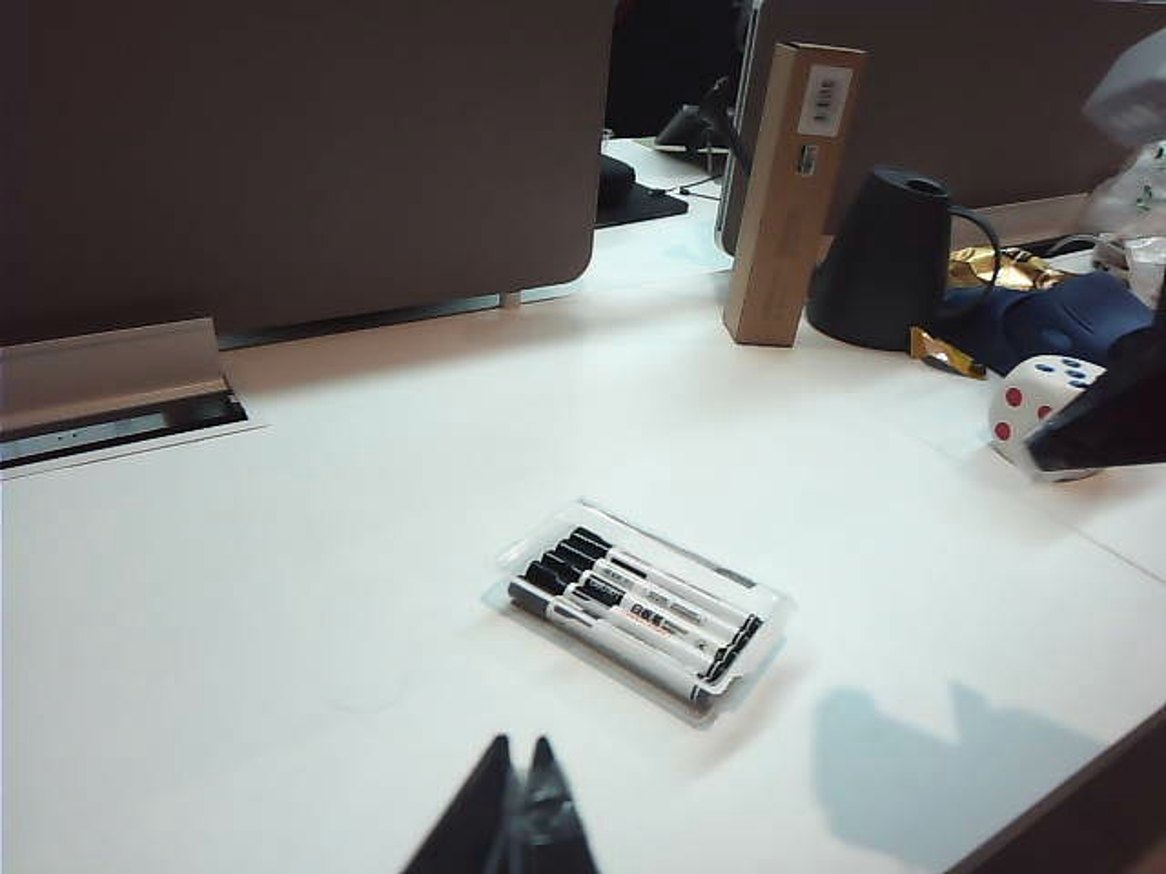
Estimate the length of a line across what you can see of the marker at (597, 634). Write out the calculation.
True size: about 14.1 cm
Opposite edges: (511, 585), (707, 696)
Size in the image = sqrt((707 - 511)^2 + (696 - 585)^2) = 225 px
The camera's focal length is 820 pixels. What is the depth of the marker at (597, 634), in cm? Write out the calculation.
Depth = focal length * true size / size in the image = 820 * 14.1 / 225 = 51.4 cm
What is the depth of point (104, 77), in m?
0.612
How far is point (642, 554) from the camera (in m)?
0.562
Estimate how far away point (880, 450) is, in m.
0.741
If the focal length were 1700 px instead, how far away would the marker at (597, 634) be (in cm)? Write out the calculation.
Depth = focal length * true size / size in the image = 1700 * 14.1 / 225 = 106.5 cm
